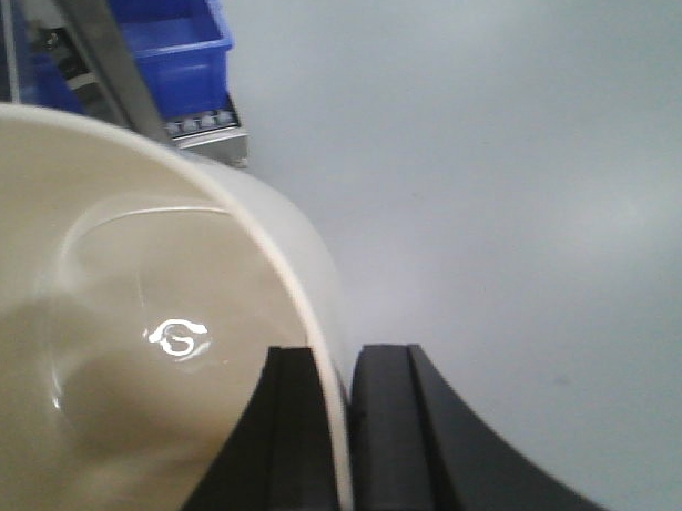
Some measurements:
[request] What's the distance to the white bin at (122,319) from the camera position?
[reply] It's 18.5cm away.
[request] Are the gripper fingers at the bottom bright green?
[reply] No, the gripper fingers at the bottom are black.
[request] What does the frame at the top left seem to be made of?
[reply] It seems to be made of metal.
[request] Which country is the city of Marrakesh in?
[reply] Morocco
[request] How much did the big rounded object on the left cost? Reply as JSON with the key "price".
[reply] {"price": "can't tell from the photo"}
